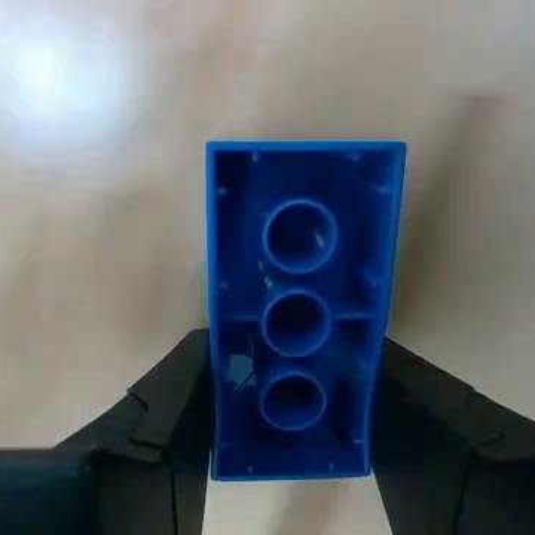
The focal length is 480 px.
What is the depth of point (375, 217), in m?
0.079
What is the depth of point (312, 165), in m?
0.079
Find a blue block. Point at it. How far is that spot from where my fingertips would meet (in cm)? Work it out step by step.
Where the fingertips would meet: pixel (282, 356), depth: about 11.0 cm
Blue block: pixel (303, 195), depth: about 8.1 cm
Forward = object depth - fingertip depth = 8.1 - 11.0 = -2.9 cm
Right of the fingertips: about 0.1 cm
Down from the fingertips: about -3.2 cm
Total distance = sqrt(forward^2 + right^2 + down^2) = sqrt((-2.9)^2 + 0.1^2 + (-3.2)^2) = 4.3 cm
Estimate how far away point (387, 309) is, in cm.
8.0
